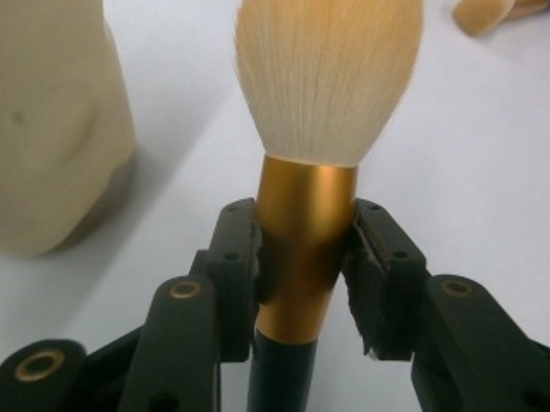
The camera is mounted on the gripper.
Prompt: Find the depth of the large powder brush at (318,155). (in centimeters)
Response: 7.6 centimeters

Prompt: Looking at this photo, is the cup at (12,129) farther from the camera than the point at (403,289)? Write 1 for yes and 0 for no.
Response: 1

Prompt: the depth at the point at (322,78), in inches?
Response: 2.7 inches

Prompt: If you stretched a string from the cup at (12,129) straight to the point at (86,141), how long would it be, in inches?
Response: 1.4 inches

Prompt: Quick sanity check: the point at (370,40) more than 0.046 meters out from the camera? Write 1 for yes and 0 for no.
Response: 1

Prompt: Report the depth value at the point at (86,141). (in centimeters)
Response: 13.5 centimeters

